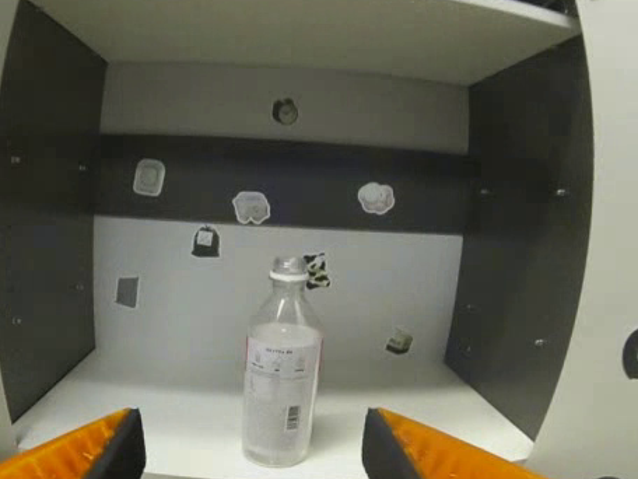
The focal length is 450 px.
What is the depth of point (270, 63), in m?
0.516
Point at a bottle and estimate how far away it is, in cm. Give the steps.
Pixel: (286, 335)
Edges: (246, 358), (319, 365)
Span in pixels = sqrt((319 - 246)^2 + (365 - 358)^2) = 73 px
Actual span ≈ 5.3 cm
Distance = focal length * actual span / span in pixels = 450 * 5.3 / 73 = 32.7 cm
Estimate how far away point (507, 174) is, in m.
0.430
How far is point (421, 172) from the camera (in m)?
0.530
